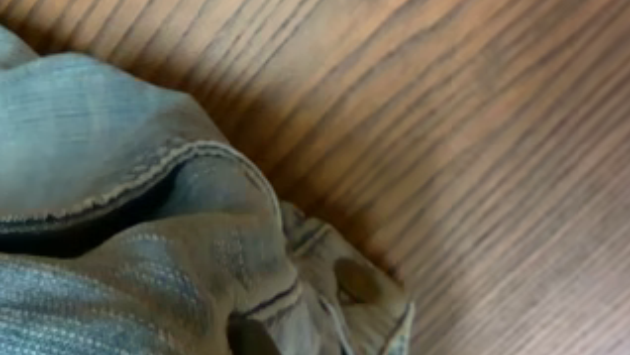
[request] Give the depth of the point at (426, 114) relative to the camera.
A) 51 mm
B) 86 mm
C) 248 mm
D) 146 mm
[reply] C)
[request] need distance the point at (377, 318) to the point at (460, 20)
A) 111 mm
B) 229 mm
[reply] A)
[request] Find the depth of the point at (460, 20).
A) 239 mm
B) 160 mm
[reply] A)
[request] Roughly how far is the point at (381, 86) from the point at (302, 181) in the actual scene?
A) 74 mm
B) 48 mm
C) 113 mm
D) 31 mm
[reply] B)
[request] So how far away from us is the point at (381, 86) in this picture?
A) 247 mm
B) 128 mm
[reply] A)
